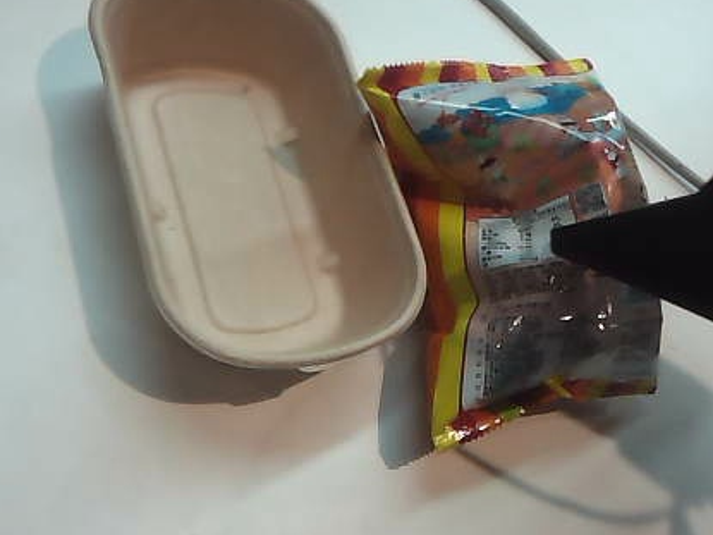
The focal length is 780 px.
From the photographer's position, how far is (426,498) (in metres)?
0.338

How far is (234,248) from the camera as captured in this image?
13.89 inches

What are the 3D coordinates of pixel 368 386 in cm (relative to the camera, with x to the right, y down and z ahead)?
(0.5, 5.4, 35.2)

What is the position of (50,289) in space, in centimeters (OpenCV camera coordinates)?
(-12.1, 0.9, 31.8)

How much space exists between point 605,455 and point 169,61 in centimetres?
28.6

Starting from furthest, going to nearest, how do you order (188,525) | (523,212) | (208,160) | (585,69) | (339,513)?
(585,69), (208,160), (523,212), (339,513), (188,525)

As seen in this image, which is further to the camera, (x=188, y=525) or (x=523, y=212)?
(x=523, y=212)

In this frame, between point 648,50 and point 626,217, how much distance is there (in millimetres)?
313

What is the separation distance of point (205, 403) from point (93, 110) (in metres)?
0.144

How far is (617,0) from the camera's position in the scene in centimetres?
56.3

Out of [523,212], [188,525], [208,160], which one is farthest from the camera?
[208,160]

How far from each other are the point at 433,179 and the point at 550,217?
0.055 m

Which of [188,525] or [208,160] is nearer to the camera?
[188,525]

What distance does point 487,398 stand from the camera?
32.4 cm

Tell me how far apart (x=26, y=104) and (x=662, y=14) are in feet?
1.476

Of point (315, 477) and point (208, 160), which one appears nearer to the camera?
point (315, 477)

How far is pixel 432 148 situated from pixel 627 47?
27.5cm

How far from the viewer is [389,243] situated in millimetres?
343

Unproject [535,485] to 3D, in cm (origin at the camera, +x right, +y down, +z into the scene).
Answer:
(8.4, 10.3, 36.1)

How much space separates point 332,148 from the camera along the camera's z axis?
37.2 cm

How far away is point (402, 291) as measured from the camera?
0.328 m

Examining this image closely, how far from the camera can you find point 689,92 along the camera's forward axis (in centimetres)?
54.9

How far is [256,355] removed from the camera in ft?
0.936
